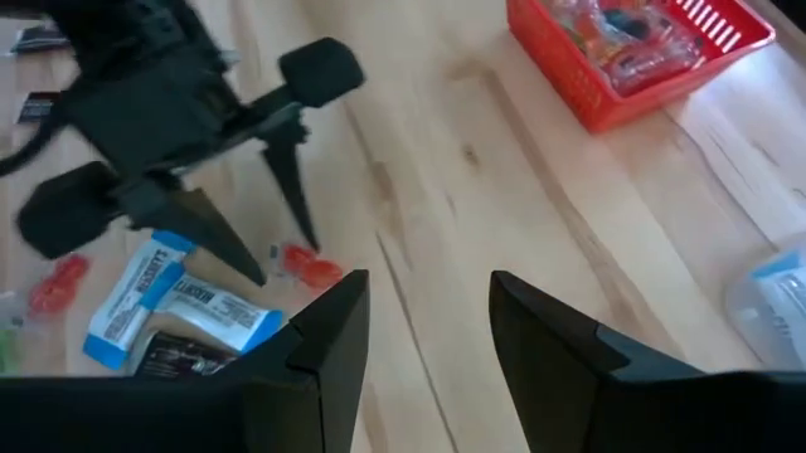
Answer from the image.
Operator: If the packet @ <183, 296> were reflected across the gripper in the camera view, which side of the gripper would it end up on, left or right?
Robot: Right.
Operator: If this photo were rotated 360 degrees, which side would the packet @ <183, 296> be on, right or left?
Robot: Left.
